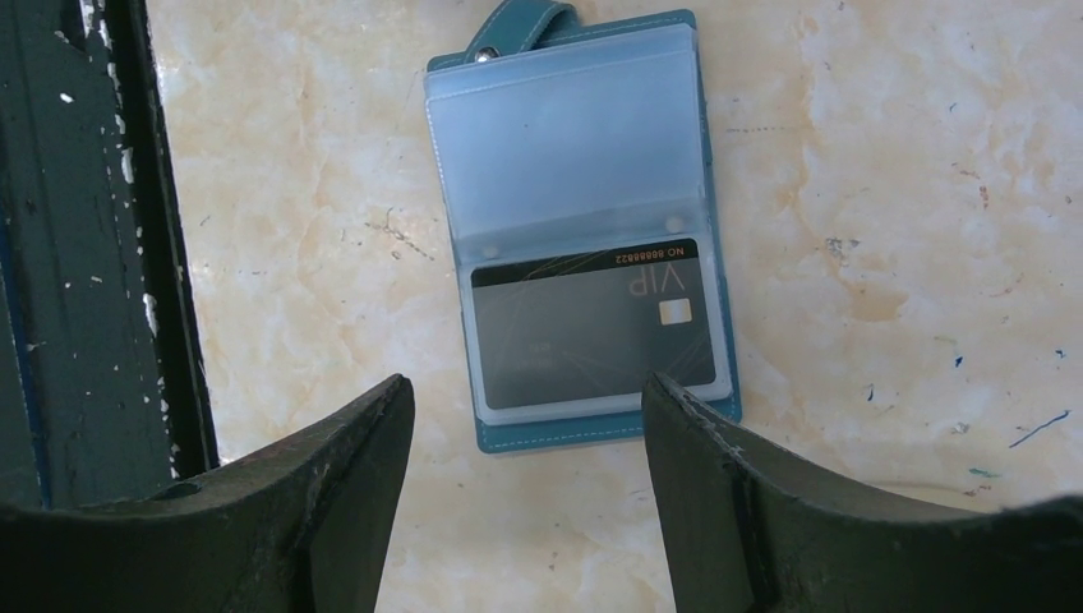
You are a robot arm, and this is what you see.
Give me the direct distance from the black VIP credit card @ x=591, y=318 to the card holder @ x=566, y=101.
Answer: Roughly 7.8 cm
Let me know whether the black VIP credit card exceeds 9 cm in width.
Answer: No
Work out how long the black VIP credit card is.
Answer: Roughly 8.5 cm
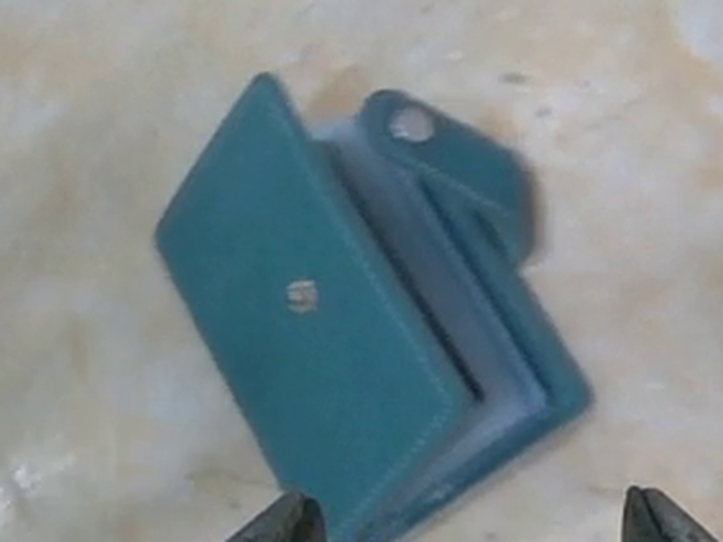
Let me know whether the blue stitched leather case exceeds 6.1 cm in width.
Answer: Yes
